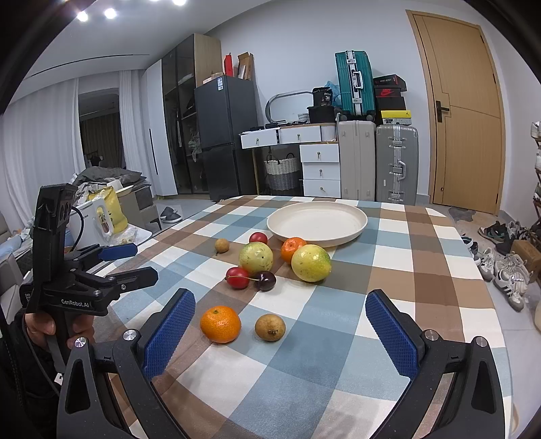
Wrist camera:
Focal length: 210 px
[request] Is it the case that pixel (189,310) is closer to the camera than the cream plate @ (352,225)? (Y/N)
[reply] Y.
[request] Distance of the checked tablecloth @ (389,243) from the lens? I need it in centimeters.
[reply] Depth: 32.9 centimeters.
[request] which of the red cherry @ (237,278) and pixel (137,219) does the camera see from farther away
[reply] Pixel (137,219) lies farther out.
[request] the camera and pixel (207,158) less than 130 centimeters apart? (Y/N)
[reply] N.
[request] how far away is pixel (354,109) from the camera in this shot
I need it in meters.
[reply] Pixel (354,109) sits about 1.355 meters away.
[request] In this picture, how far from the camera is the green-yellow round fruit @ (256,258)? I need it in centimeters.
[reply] It's 26.7 centimeters away.
